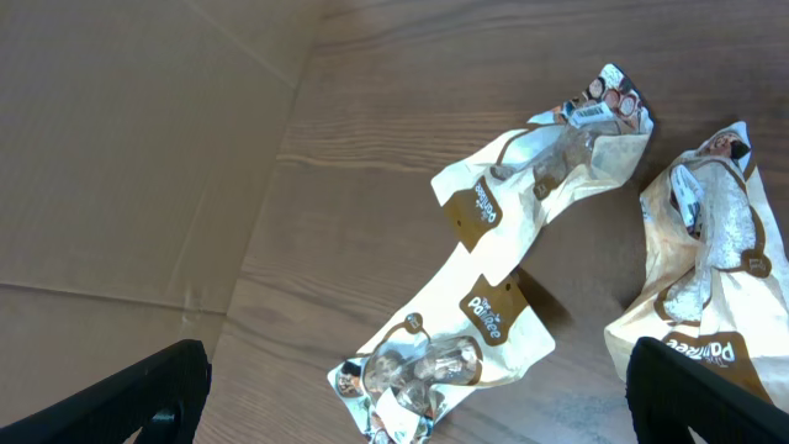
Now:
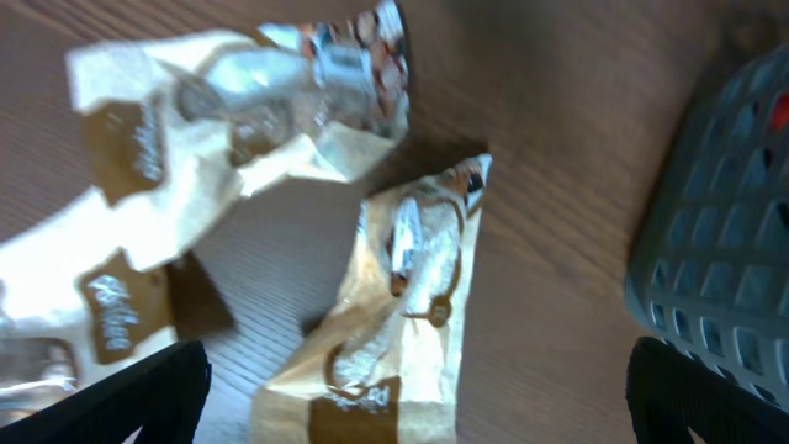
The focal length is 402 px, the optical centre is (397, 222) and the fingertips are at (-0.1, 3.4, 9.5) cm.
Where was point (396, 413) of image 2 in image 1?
[752, 368]
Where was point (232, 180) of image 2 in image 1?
[539, 210]
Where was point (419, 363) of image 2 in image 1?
[756, 316]
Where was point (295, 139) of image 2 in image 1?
[572, 172]
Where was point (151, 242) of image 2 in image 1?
[500, 260]
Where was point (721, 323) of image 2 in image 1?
out of view
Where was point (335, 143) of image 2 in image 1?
[603, 153]
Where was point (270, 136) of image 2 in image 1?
[556, 176]
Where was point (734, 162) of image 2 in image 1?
out of view
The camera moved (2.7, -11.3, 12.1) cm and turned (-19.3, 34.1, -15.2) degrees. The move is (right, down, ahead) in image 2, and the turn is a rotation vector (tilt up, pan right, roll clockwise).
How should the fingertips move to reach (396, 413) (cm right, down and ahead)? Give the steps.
Match in image 1: (752, 368)
Lens distortion: small
Corrected for the turn = (752, 368) rotated by (19.3, -34.1, 15.2) degrees = (421, 245)
Parallax in y = 245 − 413 = -168 px
Pixels from centre = 245 − 222 = 23 px
Depth = (focal length × move down − pixels from centre × move ahead) / parallax = (402 × (-11.3) − 23 × 12.1) / (-168) = (-4542.6 − 278.3) / (-168) = -4820.9 / (-168) = 28.7 cm
Right of the camera = (x − centre x) × depth / focal length = (396 − 397) × 28.7 / 402 = -0.1 cm
Down from the camera = (y − centre y) × depth / focal length = (413 − 222) × 28.7 / 402 = 13.6 cm
Offset = (right, down, depth) − fingertips = (-0.1, 13.6, 28.7) − (-0.1, 3.4, 9.5) = (0.0, 10.2, 19.2) cm
Is that point where the fingertips would close? no
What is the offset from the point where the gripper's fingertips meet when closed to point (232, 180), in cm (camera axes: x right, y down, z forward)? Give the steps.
Match in image 1: (539, 210)
Lens distortion: small
Corrected for the turn = (539, 210) rotated by (19.3, -34.1, 15.2) degrees = (311, 74)
Parallax in y = 74 − 180 = -106 px
Pixels from centre = 74 − 222 = -148 px
Depth = (focal length × move down − pixels from centre × move ahead) / parallax = (402 × (-11.3) − (-148) × 12.1) / (-106) = (-4542.6 − (-1790.8)) / (-106) = -2751.8 / (-106) = 26.0 cm
Right of the camera = (x − centre x) × depth / focal length = (232 − 397) × 26.0 / 402 = -10.7 cm
Down from the camera = (y − centre y) × depth / focal length = (180 − 222) × 26.0 / 402 = -2.7 cm
Offset = (right, down, depth) − fingertips = (-10.7, -2.7, 26.0) − (-0.1, 3.4, 9.5) = (-10.6, -6.1, 16.5) cm
Is that point where the fingertips would close? no
